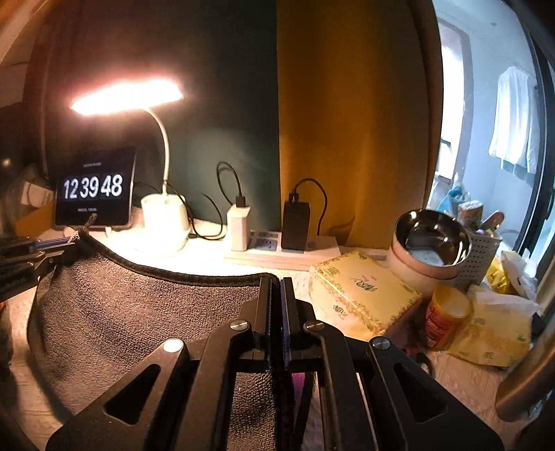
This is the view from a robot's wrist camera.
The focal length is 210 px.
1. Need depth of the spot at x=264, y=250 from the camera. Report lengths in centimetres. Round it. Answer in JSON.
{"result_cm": 32}
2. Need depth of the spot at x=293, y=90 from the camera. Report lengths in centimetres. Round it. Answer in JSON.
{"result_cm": 28}
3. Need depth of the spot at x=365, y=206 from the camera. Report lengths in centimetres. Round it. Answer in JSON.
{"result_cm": 32}
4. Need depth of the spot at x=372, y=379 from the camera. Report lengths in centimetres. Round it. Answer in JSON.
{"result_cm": 5}
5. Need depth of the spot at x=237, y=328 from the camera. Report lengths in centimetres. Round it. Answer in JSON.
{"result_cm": 7}
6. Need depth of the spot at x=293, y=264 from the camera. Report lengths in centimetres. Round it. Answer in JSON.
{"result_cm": 32}
